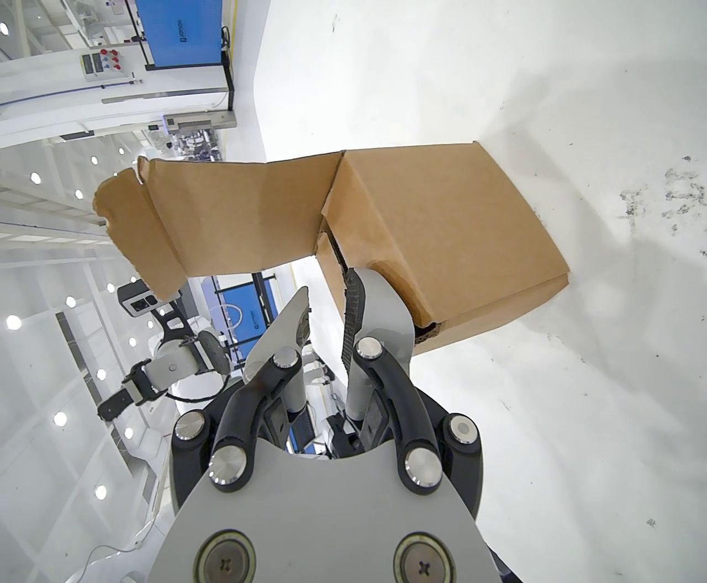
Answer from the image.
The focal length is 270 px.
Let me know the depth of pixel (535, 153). 118 millimeters
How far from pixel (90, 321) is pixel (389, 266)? 5368 millimeters
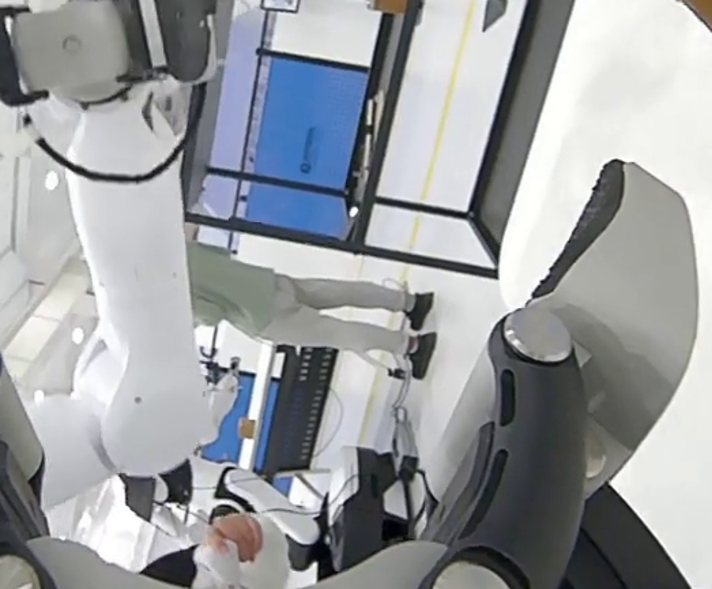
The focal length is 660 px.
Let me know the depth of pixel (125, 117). 359 millimeters
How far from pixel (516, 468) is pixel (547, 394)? 10 millimeters
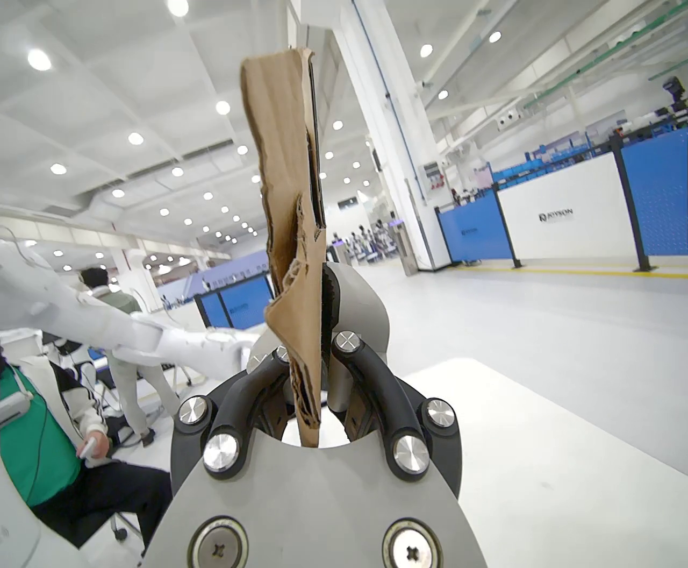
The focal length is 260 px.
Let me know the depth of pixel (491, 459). 388 millimeters
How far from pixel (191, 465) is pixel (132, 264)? 6550 millimeters
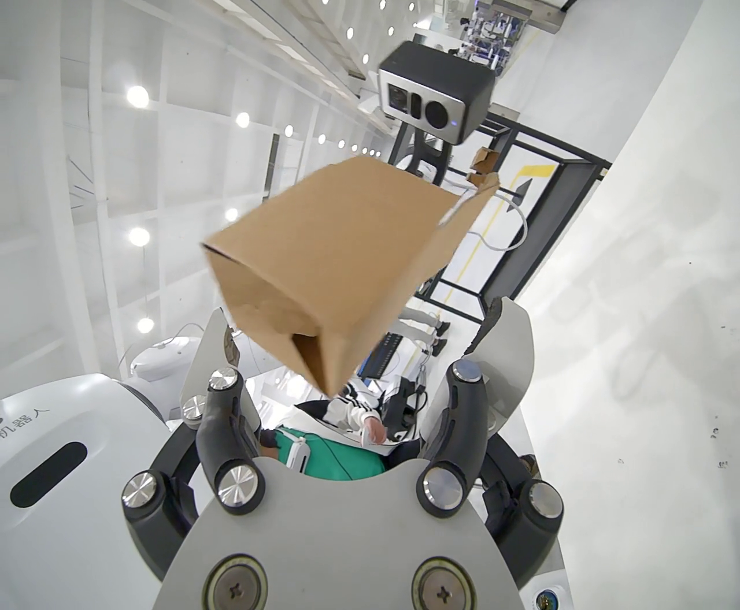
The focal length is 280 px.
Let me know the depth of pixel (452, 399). 78 millimeters
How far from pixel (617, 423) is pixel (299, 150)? 5340 millimeters
